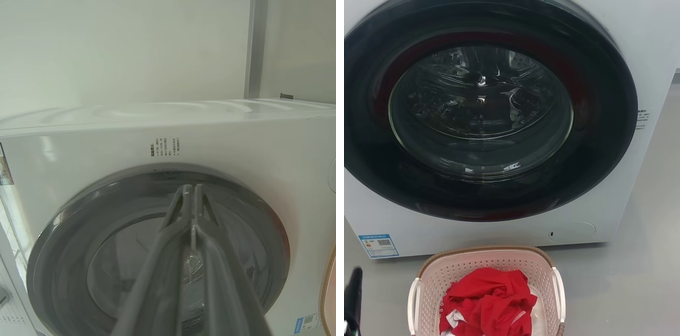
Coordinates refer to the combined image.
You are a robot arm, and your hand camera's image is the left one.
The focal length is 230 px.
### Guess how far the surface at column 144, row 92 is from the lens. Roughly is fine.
0.90 metres

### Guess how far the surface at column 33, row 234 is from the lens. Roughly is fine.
0.41 metres

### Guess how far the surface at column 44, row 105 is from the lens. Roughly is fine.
0.90 metres

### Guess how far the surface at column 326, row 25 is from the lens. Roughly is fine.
0.57 metres

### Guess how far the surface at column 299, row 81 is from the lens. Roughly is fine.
0.69 metres

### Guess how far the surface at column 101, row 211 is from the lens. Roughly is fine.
0.38 metres

